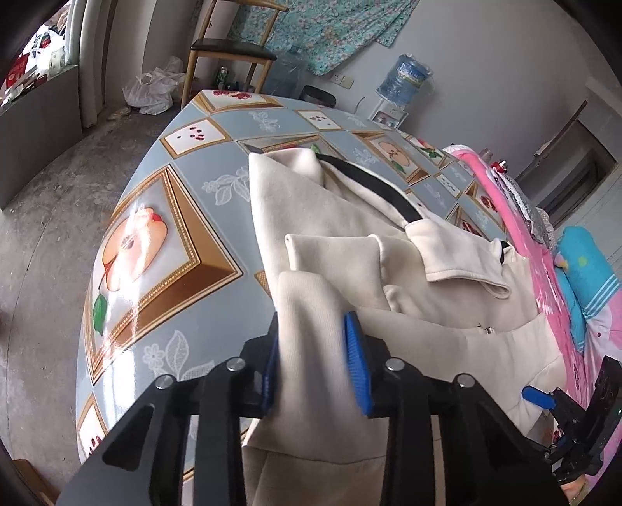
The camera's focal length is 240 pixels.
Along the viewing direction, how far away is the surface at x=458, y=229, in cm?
The depth is 24.5 cm.
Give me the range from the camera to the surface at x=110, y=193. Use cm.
It's about 59.8 cm away.
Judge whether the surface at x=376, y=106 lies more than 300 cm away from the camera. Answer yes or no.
no
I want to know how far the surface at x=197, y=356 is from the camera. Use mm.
Looks like 113 mm.
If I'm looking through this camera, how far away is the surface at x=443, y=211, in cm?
About 34.3 cm from the camera.
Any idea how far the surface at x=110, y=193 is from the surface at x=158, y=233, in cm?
About 78.2 cm.
